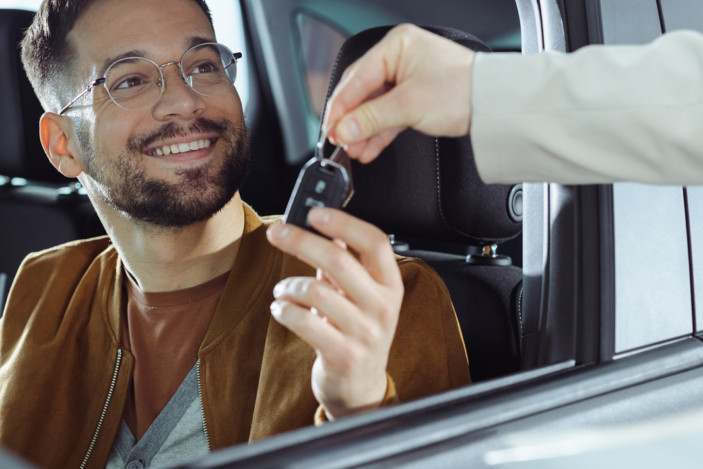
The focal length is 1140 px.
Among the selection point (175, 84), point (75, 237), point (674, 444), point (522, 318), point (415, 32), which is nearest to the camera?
point (674, 444)

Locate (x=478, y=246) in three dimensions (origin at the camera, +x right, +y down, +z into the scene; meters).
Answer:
(0.21, 0.02, 1.89)

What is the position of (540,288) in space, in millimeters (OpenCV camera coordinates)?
(240, 68, 1444)

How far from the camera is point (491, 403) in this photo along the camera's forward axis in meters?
1.21

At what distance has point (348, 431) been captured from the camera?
1120 millimetres

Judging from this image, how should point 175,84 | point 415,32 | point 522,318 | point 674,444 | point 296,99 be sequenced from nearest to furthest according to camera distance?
point 674,444 → point 415,32 → point 522,318 → point 175,84 → point 296,99

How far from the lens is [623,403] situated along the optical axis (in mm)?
1296

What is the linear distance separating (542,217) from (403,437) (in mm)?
440

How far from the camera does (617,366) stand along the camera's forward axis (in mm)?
1322

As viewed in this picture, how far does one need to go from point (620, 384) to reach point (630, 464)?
671mm

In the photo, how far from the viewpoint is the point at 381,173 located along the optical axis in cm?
177

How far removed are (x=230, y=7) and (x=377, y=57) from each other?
8.58 ft

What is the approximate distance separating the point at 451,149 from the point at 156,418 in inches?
24.0

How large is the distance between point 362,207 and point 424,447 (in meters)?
0.74

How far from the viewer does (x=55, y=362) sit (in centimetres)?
188

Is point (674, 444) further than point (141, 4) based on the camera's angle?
No

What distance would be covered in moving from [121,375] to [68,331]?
18cm

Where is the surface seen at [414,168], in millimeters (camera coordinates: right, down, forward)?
(96, -100, 1730)

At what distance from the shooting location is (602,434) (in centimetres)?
65

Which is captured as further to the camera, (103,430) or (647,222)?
(103,430)

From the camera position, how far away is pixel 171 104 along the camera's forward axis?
6.33 ft

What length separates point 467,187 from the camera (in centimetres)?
171

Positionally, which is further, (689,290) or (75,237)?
(75,237)
